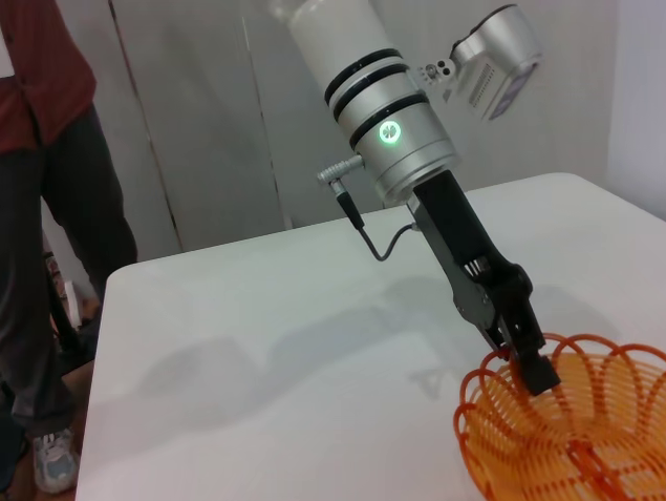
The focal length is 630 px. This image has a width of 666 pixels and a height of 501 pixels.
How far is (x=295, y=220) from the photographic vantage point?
215.0 cm

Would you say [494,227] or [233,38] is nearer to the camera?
[494,227]

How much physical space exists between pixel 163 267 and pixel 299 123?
4.318 ft

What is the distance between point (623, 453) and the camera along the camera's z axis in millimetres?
399

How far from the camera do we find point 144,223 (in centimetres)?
209.8

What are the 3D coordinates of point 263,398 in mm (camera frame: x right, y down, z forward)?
(-55, 119, 511)

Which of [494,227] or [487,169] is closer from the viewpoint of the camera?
[494,227]

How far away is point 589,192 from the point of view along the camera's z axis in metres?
0.796

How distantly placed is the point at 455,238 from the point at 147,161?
175.9 centimetres

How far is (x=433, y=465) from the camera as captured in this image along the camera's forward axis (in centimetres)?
43.1

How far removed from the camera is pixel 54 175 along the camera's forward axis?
4.326 feet

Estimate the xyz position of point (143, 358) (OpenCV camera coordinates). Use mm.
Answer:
(-171, 97, 577)

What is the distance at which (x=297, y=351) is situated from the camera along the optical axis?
56.1 cm

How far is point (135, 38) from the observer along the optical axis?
1.808m

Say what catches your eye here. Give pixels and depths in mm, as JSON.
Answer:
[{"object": "basket", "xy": [575, 430], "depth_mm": 416}]

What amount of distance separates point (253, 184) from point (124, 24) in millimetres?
591

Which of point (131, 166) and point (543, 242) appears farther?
point (131, 166)

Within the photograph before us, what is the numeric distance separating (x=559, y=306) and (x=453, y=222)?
0.835ft
